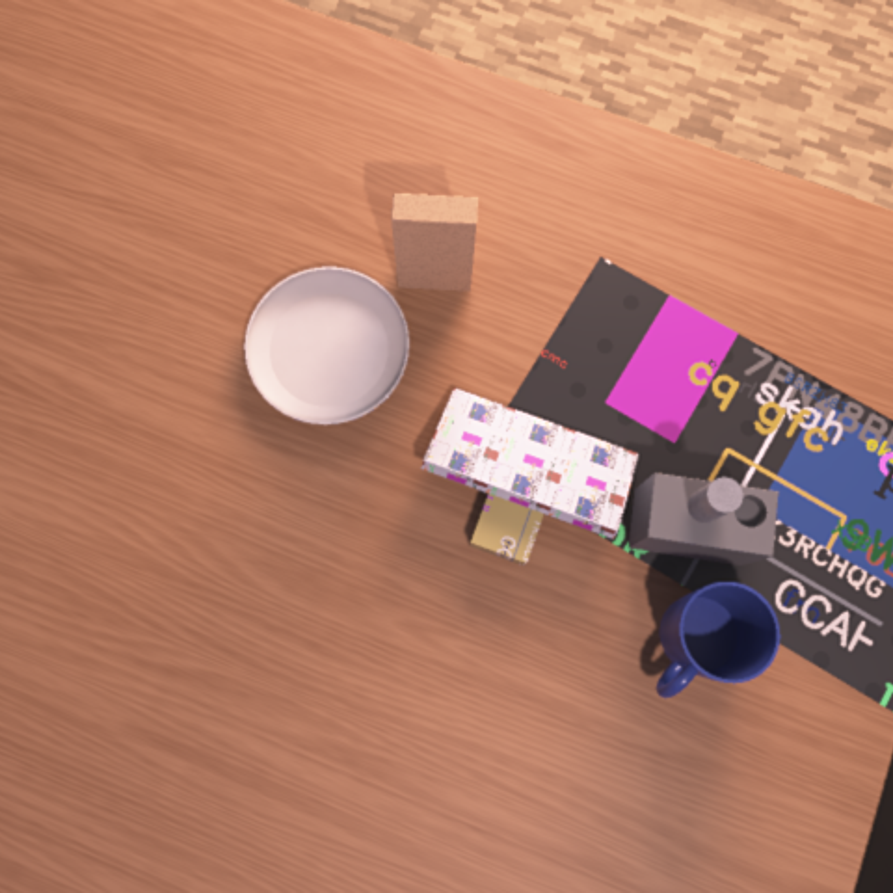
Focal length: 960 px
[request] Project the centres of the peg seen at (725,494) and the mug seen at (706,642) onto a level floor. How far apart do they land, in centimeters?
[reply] 9 centimetres
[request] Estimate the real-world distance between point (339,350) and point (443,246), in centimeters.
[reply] 14 centimetres
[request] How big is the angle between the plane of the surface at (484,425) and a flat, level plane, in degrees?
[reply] 23 degrees
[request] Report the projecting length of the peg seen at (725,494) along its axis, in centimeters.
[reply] 5 centimetres
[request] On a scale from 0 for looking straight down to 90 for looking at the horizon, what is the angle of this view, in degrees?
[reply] 12 degrees
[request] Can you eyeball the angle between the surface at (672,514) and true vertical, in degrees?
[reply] 90 degrees
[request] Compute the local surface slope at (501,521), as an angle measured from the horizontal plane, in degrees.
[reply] 0 degrees
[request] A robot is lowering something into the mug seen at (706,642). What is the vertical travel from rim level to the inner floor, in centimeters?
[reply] 8 centimetres
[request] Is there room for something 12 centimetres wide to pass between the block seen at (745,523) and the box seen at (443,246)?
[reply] yes
